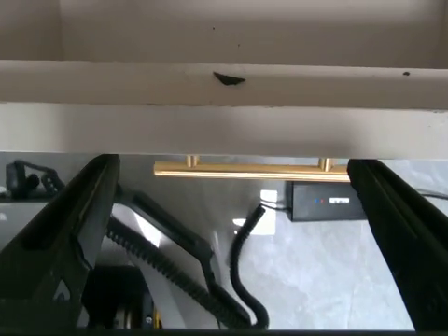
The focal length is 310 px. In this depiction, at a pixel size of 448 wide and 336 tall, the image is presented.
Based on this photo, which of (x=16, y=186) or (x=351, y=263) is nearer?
(x=16, y=186)

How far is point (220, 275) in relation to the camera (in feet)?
2.497

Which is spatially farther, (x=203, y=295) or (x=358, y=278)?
(x=358, y=278)

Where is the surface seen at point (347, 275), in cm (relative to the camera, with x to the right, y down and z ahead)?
(31.4, 27.5, 79.0)

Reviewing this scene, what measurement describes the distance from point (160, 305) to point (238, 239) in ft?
1.000

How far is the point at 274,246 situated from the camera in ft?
2.479

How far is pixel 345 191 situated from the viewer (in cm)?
68.0

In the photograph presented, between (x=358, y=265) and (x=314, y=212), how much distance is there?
213 mm

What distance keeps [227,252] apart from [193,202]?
0.158 m

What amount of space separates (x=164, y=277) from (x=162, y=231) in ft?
0.235

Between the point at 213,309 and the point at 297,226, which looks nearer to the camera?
the point at 213,309

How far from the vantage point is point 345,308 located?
0.824 metres

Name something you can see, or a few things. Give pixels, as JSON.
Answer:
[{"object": "small dark chip", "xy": [229, 79]}, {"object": "gold handle", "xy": [242, 168]}]

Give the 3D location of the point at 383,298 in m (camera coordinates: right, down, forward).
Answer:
(0.417, 0.345, 0.816)

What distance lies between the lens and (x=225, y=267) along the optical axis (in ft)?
2.515

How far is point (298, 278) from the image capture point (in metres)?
0.789

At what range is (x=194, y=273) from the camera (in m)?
0.477

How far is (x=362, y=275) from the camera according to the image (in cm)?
79.1
